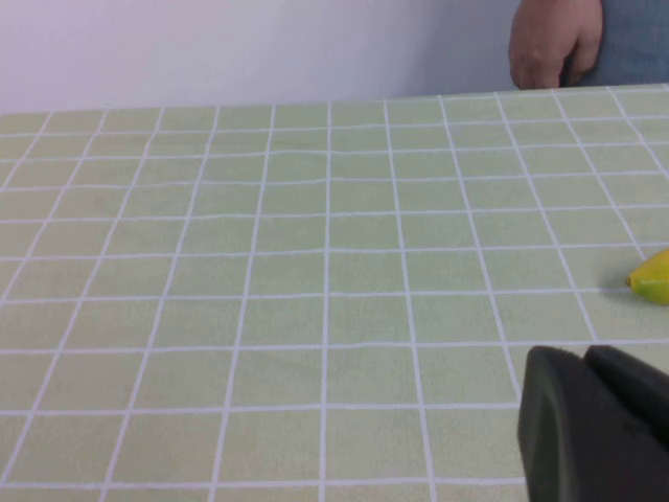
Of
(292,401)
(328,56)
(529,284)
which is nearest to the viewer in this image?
(292,401)

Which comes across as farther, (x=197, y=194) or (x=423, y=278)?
(x=197, y=194)

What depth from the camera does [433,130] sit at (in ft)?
1.71

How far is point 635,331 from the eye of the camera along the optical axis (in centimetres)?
34.8

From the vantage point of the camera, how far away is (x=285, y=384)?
1.089 ft

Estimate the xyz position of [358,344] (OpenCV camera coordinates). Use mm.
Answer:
(15, 44, 350)

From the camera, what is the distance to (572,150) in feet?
1.60

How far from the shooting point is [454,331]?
35.3 cm

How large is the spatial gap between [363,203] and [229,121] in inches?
6.62

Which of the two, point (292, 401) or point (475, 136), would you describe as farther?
point (475, 136)

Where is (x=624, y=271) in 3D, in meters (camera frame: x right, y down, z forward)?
(0.176, 0.004, 0.383)

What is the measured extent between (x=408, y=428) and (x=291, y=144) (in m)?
0.28

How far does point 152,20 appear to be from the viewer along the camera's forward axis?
2.199 feet

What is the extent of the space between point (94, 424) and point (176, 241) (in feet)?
0.47

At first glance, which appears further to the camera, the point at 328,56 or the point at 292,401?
the point at 328,56

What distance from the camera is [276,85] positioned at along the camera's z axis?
0.74 metres

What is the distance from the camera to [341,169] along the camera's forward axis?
0.48m

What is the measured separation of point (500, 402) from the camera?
31.7 cm

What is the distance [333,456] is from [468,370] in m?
0.09

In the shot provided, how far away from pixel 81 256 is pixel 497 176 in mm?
296

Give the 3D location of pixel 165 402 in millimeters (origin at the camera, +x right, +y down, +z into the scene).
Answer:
(-85, 70, 327)

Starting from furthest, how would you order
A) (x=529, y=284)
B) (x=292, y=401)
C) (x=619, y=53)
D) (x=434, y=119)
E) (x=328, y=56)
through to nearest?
(x=328, y=56) → (x=619, y=53) → (x=434, y=119) → (x=529, y=284) → (x=292, y=401)

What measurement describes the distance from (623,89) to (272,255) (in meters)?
0.36
